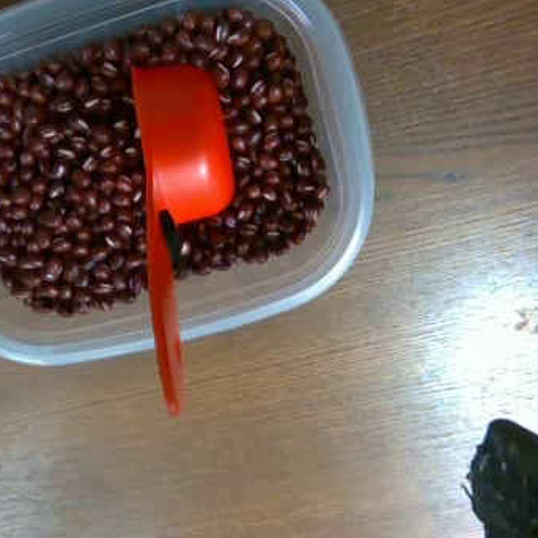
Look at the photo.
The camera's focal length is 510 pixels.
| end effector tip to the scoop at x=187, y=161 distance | 0.099 m |
